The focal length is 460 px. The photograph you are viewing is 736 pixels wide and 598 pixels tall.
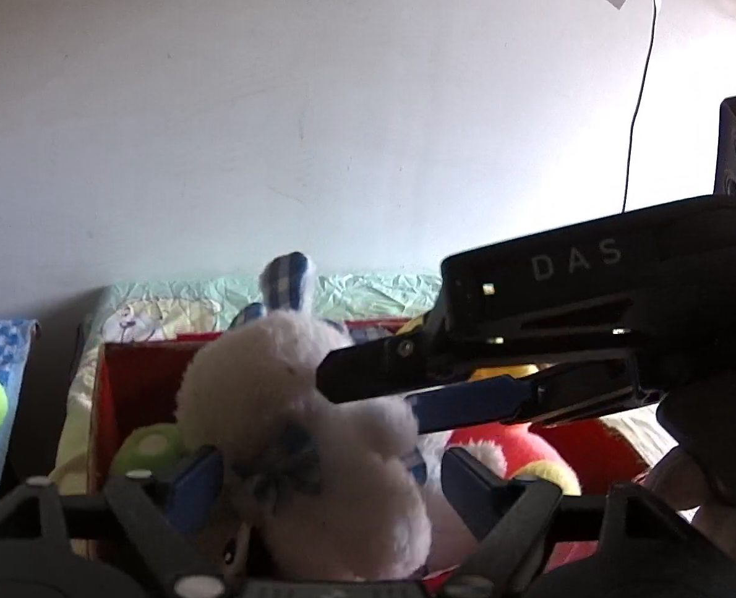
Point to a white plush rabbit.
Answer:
(323,425)

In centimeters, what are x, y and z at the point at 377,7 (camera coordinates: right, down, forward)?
(2.0, -41.8, 56.5)

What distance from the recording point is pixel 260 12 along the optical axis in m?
0.515

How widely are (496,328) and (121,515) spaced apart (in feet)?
0.287

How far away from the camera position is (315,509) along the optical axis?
146 mm

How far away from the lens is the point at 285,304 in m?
0.201

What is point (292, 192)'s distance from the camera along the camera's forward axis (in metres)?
0.651

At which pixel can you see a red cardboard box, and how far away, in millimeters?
(125, 376), 257 millimeters

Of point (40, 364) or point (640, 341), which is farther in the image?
point (40, 364)

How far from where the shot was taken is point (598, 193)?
34.62 inches

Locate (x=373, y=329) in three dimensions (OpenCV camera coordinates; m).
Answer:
(0.004, 0.020, 0.303)

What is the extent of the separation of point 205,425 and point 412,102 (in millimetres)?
624

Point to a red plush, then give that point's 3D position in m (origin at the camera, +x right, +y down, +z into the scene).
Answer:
(515,450), at (0.079, 0.078, 0.226)

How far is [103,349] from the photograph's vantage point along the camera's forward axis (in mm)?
242

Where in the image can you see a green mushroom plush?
(150,450)

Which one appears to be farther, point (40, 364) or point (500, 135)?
point (500, 135)

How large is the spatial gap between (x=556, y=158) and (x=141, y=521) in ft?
2.918

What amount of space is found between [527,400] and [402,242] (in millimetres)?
598

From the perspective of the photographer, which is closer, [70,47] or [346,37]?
[70,47]

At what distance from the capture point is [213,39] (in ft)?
1.675

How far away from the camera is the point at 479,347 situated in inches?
4.32
